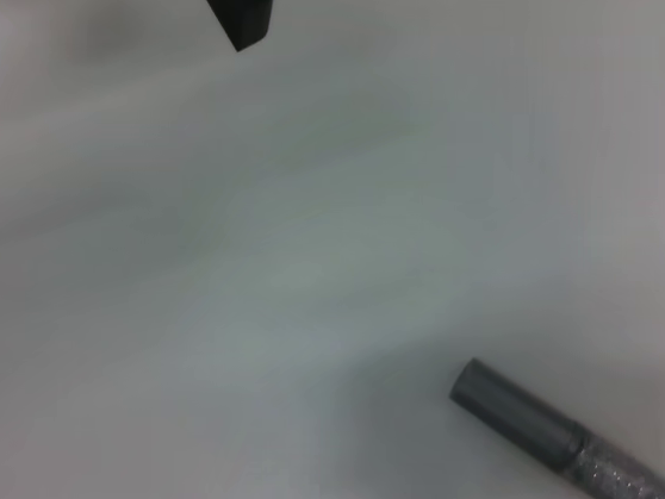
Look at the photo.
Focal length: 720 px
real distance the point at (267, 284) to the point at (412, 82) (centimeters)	7.2
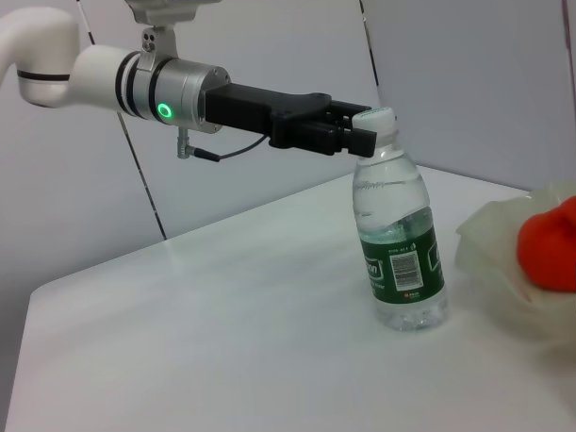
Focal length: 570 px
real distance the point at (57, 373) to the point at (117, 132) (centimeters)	36.8
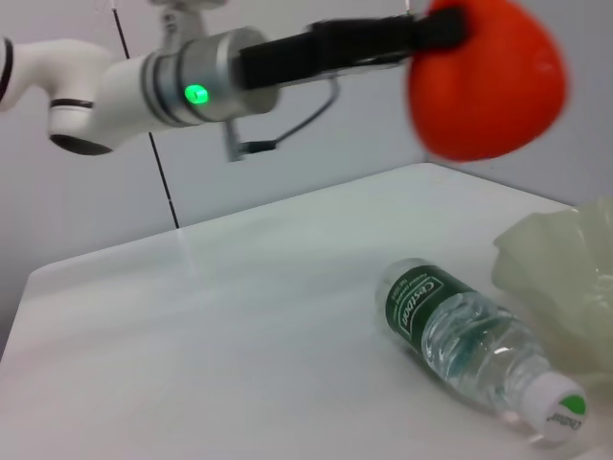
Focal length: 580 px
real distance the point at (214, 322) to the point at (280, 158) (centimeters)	37.0
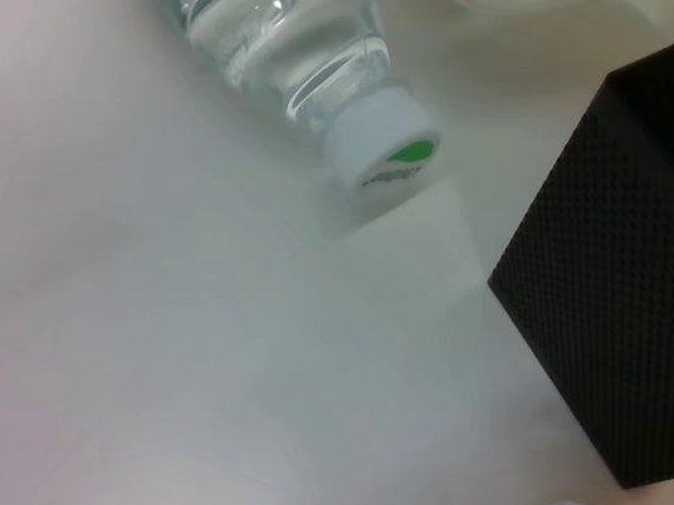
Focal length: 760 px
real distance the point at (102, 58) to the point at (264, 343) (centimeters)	11.6
